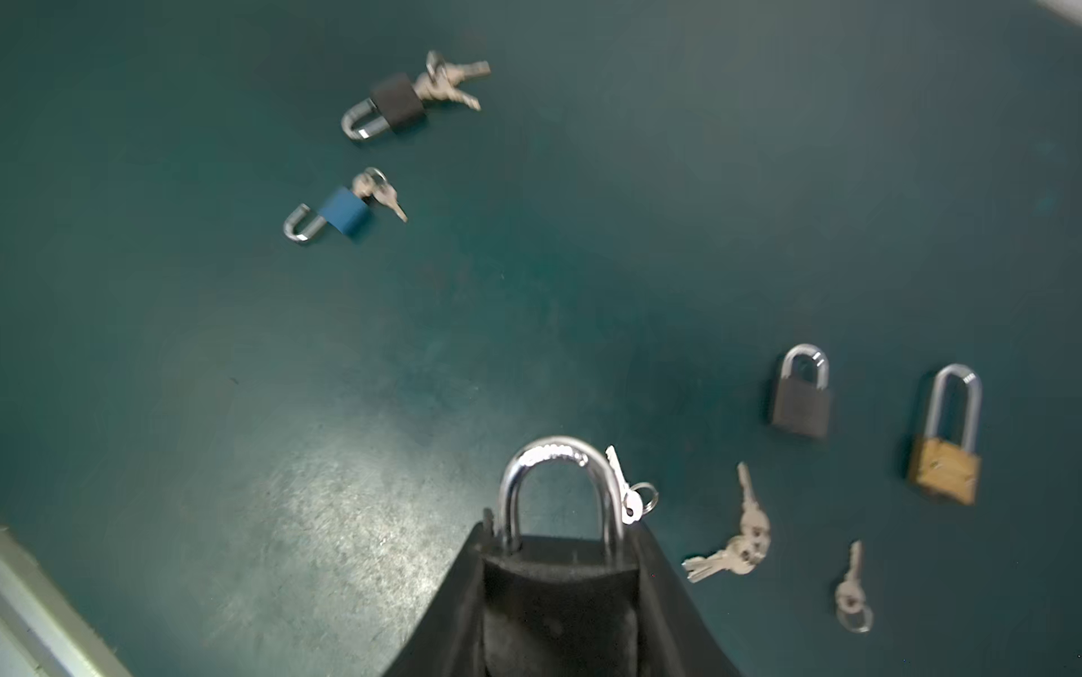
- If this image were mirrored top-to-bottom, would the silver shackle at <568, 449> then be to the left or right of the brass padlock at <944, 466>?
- Left.
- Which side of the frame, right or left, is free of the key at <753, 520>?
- Left.
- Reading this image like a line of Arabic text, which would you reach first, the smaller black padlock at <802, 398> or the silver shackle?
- The smaller black padlock.
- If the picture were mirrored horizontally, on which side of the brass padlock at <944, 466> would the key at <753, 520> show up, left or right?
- Right.
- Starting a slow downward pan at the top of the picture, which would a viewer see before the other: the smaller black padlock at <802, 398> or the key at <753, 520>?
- The smaller black padlock.
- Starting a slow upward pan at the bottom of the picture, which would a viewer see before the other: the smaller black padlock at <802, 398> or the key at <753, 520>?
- The key.
